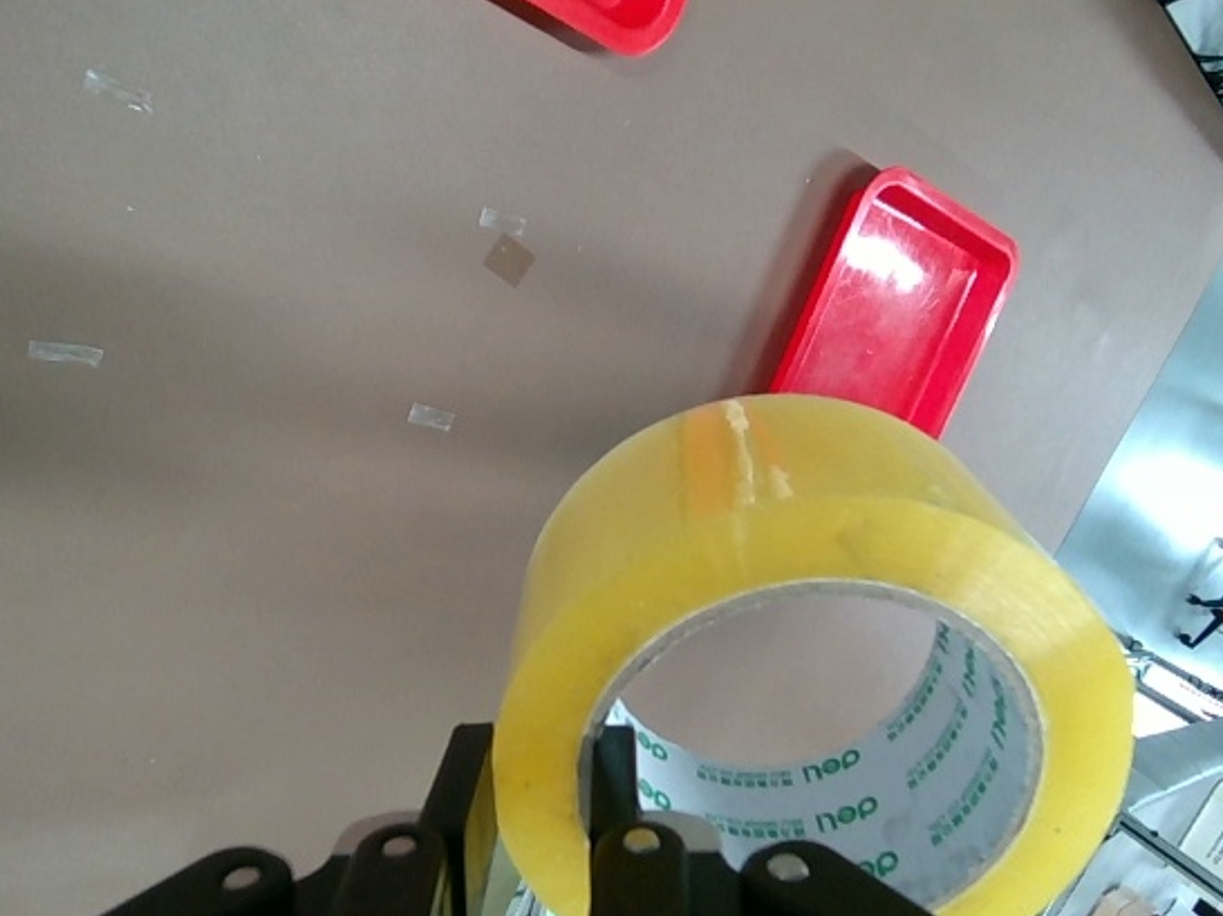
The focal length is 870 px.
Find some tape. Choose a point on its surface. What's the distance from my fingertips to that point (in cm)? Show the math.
Where the fingertips would meet: pixel (544, 774), depth ≈ 16.4 cm
Tape: pixel (738, 505), depth ≈ 12.1 cm
Forward = object depth − fingertip depth = 12.1 − 16.4 = -4.3 cm
Right of the fingertips ≈ 3.0 cm
Down from the fingertips ≈ -5.4 cm
Straight-line distance = √(forward² + right² + down²) = √((-4.3)² + 3.0² + (-5.4)²) = 7.5 cm
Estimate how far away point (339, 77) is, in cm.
44.8
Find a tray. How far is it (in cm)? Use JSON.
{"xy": [917, 274], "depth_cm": 79.1}
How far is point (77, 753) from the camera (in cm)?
51.9
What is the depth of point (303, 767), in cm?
62.6
